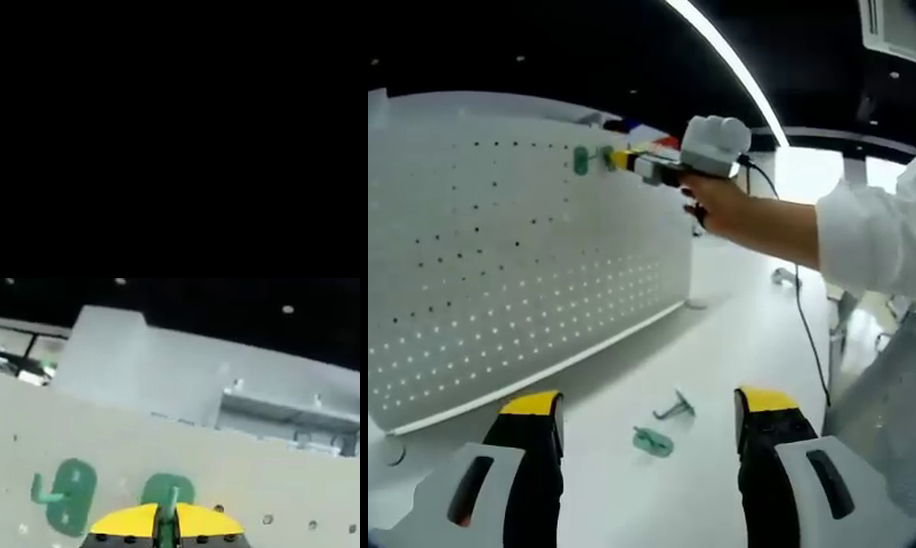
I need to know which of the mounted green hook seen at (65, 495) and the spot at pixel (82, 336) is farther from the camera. spot at pixel (82, 336)
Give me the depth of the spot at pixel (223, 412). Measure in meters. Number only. 2.50
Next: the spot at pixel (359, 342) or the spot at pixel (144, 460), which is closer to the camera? spot at pixel (144, 460)
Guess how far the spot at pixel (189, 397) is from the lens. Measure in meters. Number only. 2.67
